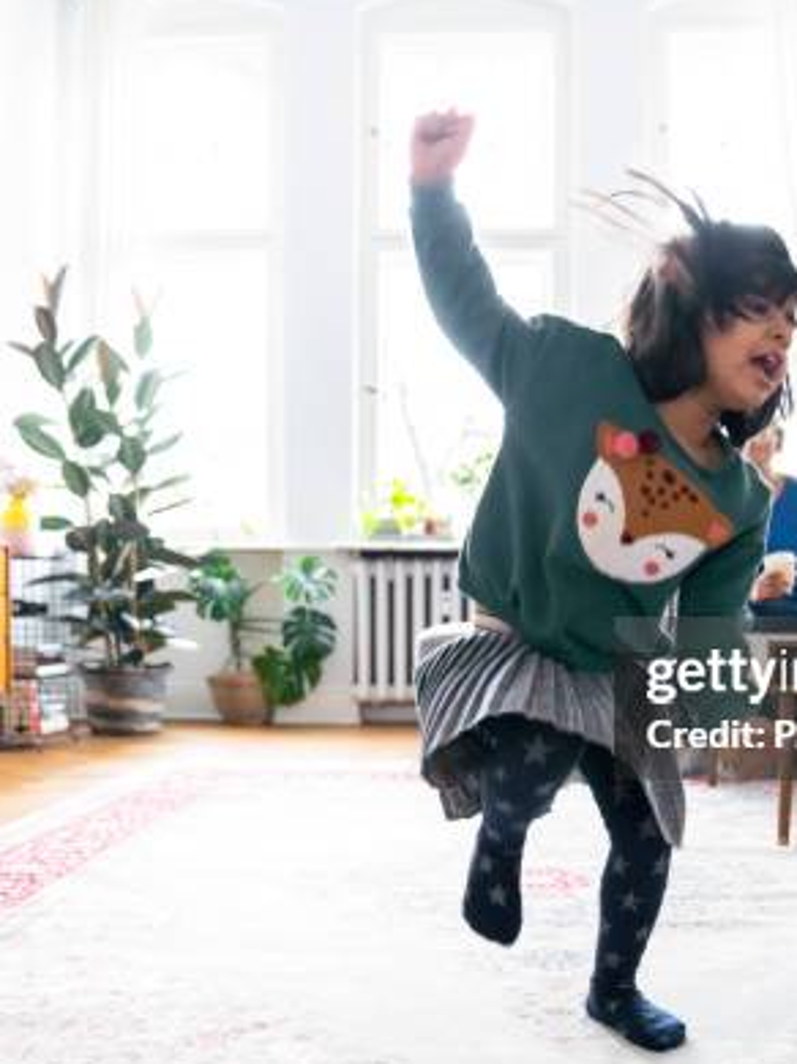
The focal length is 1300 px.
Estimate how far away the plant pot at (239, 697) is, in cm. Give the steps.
Opposite edges: (210, 697), (266, 697)
True span ≈ 23.2 cm
Span in the image = 266 - 210 = 56 px
Depth = focal length * true span / span in the image = 1300 * 23.2 / 56 = 538.6 cm
